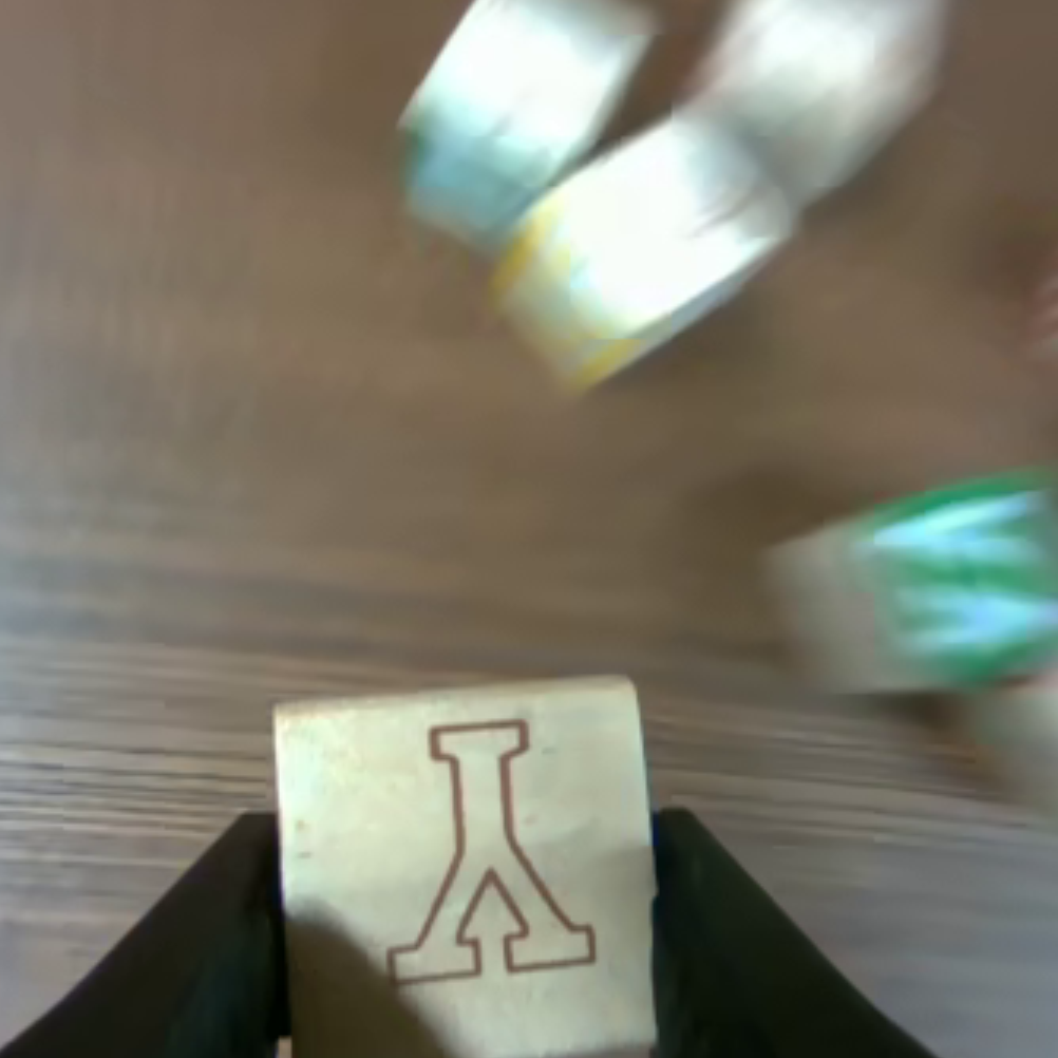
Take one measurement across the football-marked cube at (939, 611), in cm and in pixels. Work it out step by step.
Real size ~ 3.3 cm
Endpoints: (905, 499), (962, 687)
Size in pixels = sqrt((962 - 905)**2 + (687 - 499)**2) = 196 px
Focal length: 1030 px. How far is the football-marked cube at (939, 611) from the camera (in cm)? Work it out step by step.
Distance from the camera = focal length * real size / size in pixels = 1030 * 3.3 / 196 = 17.3 cm
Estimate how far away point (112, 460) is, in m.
0.19
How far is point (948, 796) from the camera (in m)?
0.20
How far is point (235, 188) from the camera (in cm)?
20.7
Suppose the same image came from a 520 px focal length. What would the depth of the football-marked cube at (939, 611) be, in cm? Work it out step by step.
Distance from the camera = focal length * real size / size in pixels = 520 * 3.3 / 196 = 8.8 cm
